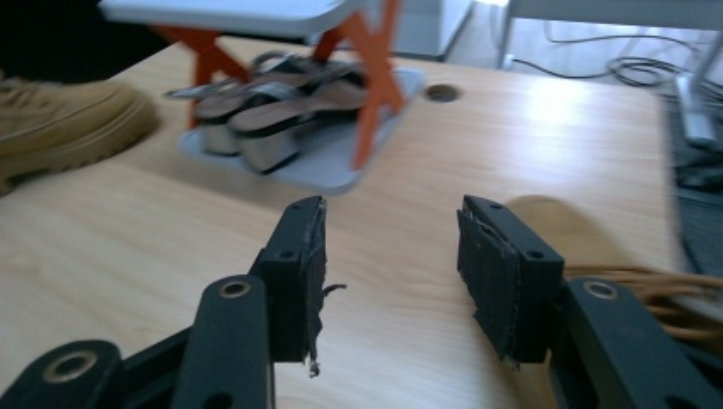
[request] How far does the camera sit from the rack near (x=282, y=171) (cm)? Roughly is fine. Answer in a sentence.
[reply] Relative to the camera, the rack near (x=282, y=171) sits at a depth of 40 cm.
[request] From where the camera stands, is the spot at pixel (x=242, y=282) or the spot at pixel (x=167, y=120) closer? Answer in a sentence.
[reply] Of the spot at pixel (x=242, y=282) and the spot at pixel (x=167, y=120), the shallower in depth is the spot at pixel (x=242, y=282).
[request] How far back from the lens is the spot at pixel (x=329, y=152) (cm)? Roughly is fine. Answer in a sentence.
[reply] The camera is separated from the spot at pixel (x=329, y=152) by 41 cm.
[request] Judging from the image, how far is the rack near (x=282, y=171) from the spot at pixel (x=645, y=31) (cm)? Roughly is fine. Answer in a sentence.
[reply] The distance separating the rack near (x=282, y=171) and the spot at pixel (x=645, y=31) is roughly 230 cm.
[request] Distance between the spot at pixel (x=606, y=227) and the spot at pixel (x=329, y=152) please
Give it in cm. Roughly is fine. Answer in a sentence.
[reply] The spot at pixel (x=606, y=227) and the spot at pixel (x=329, y=152) sit about 28 cm from each other.
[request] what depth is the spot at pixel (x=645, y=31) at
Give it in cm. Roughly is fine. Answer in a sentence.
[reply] As far as I can tell, the spot at pixel (x=645, y=31) is 187 cm from the camera.
